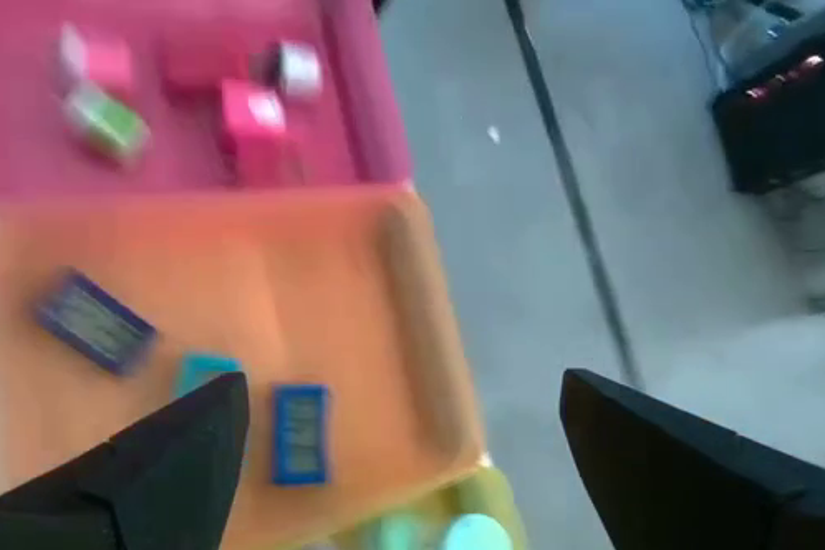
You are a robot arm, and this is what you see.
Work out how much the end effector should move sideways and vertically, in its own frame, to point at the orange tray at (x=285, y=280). 6.5 cm to the left, then 6.5 cm down
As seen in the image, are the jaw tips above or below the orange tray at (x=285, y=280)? below
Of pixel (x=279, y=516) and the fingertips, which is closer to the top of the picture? the fingertips
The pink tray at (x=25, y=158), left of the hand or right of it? left
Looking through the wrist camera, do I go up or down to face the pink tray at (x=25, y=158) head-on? up
